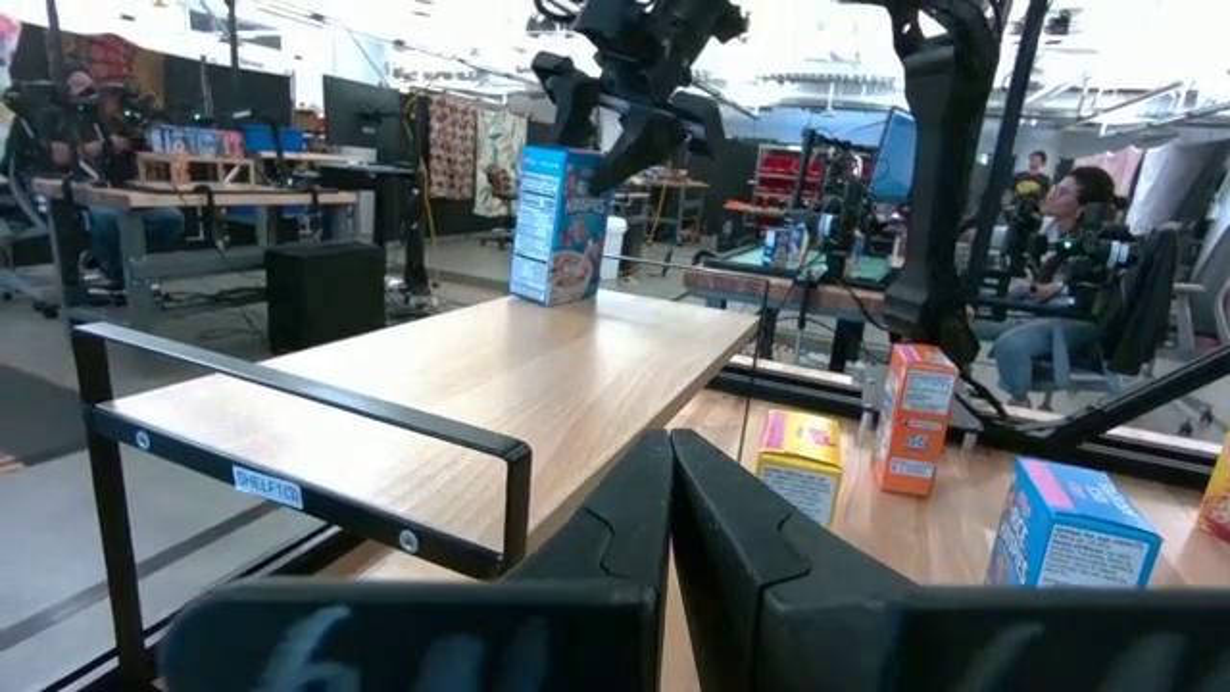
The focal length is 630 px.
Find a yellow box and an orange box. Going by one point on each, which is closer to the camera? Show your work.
Yellow box: pixel (800, 441), depth ~ 34.2 cm
Orange box: pixel (919, 383), depth ~ 52.9 cm
Compare the depths: 34.2 < 52.9
Closer to the camera: yellow box
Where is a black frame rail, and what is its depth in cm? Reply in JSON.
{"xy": [112, 431], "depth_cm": 24.3}
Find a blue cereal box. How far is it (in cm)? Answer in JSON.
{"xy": [1079, 539], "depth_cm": 28.5}
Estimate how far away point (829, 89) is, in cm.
389.3
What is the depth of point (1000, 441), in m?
0.681
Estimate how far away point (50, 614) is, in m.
1.443
